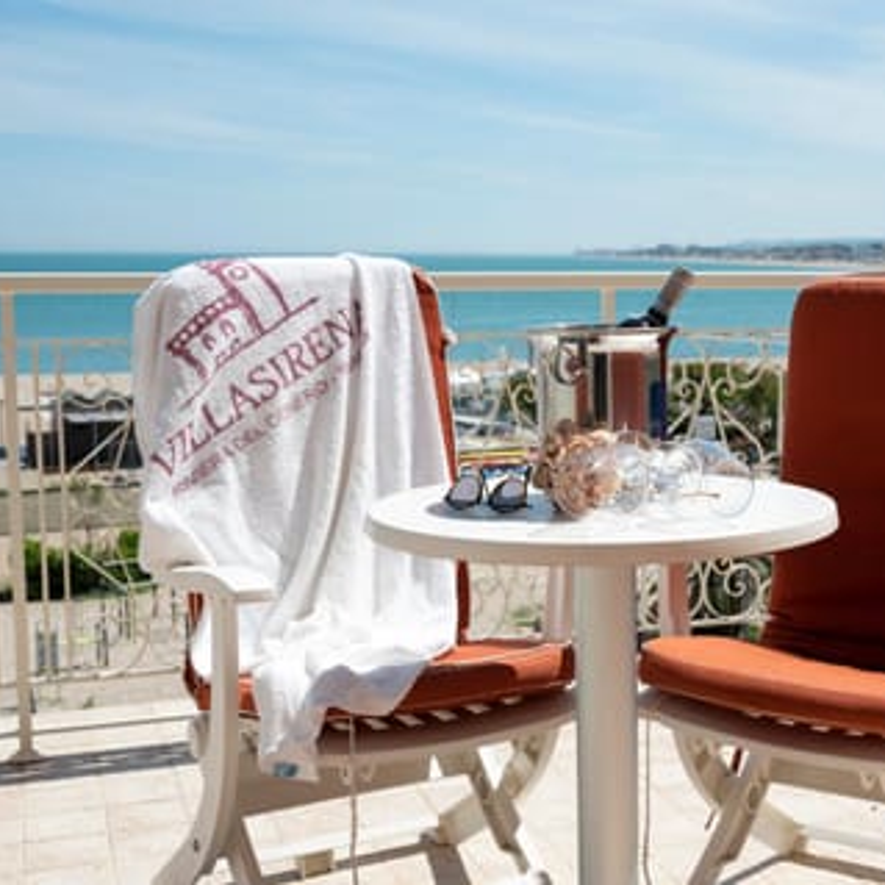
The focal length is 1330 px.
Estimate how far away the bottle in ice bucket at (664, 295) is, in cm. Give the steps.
Edge pixels: (624, 327), (686, 267)
True size ≈ 15.4 cm
Size in the image = √((686 − 624)² + (327 − 267)²) = 86 px
Depth = focal length × true size / size in the image = 1330 × 15.4 / 86 = 238.2 cm
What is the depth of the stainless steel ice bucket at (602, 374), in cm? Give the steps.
Edge pixels: (534, 375), (668, 375)
True size ≈ 22.5 cm
Size in the image = 668 − 534 = 134 px
Depth = focal length × true size / size in the image = 1330 × 22.5 / 134 = 223.3 cm
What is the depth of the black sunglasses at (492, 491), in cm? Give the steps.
Edge pixels: (446, 491), (529, 494)
True size ≈ 13.5 cm
Size in the image = √((529 − 446)² + (494 − 491)²) = 83 px
Depth = focal length × true size / size in the image = 1330 × 13.5 / 83 = 216.3 cm
